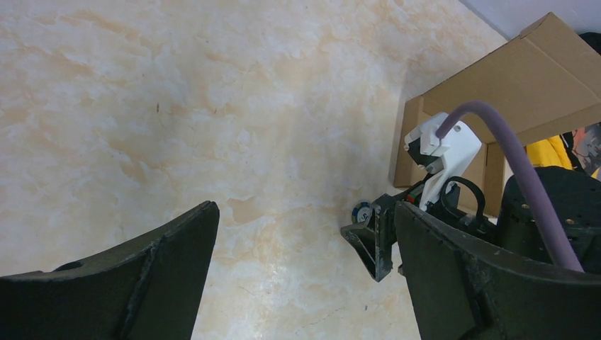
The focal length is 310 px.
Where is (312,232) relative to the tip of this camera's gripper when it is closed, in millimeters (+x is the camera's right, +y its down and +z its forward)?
(9, 55, 214)

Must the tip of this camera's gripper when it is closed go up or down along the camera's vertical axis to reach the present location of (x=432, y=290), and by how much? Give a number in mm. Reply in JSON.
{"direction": "down", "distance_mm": 22}

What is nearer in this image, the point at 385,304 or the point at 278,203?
the point at 278,203

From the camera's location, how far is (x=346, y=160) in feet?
1.296

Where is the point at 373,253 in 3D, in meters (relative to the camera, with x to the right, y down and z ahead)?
(0.071, 0.088, 0.320)

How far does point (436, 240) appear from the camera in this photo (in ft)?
0.332

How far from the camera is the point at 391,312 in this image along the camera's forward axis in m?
0.403

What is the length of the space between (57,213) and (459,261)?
1.002 ft

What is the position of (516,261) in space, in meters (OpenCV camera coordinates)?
(0.054, 0.024, 0.078)

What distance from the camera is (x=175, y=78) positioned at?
0.311 metres

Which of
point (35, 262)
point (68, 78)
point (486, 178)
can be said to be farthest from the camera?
point (486, 178)

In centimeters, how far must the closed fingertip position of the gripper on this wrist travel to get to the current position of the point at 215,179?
19.4

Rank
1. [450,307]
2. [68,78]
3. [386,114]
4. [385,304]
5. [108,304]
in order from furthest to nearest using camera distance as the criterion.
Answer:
[386,114] → [385,304] → [68,78] → [450,307] → [108,304]

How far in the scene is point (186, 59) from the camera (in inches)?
12.50

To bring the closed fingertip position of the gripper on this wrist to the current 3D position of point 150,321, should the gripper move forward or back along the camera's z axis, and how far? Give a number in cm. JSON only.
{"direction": "back", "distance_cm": 6.4}

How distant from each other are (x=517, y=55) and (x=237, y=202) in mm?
351

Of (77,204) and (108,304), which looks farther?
(77,204)

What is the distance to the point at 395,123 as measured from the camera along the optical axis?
1.449ft

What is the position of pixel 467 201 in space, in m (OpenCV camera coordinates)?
(0.262, 0.051, 0.492)

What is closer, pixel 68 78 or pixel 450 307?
pixel 450 307

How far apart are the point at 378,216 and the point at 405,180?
0.155 metres

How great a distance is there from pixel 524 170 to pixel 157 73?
0.313 m

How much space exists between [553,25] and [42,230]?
1.675ft

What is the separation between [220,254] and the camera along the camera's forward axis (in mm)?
313

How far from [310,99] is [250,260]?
0.665 feet

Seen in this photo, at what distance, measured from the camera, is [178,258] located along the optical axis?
0.103 meters

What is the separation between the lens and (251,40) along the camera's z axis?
1.159 ft
